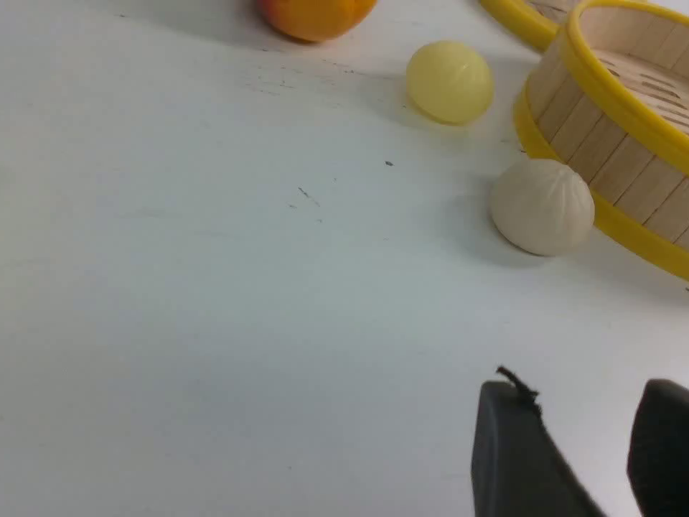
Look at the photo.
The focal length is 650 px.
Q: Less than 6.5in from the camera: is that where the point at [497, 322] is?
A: no
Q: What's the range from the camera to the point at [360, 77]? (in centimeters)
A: The point at [360, 77] sits about 40.3cm away.
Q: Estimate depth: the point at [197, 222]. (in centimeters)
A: About 27.3cm from the camera.
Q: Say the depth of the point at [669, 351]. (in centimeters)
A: Close to 31.5cm.
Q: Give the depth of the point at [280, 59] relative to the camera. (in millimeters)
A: I'd estimate 387mm.
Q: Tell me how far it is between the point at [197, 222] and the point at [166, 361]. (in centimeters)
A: The distance is about 7.1cm.
